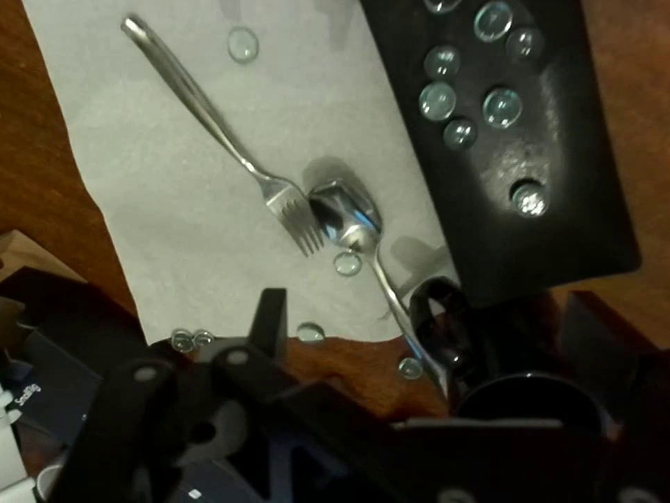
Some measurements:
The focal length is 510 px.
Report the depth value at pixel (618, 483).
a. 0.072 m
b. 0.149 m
a. 0.072 m
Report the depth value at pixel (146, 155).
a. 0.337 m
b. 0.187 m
a. 0.337 m
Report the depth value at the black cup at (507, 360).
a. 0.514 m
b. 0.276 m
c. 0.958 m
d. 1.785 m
b. 0.276 m
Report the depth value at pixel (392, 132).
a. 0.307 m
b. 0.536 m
a. 0.307 m
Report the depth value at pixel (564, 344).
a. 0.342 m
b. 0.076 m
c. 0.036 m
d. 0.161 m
d. 0.161 m
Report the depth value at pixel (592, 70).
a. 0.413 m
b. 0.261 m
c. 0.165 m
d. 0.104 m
b. 0.261 m
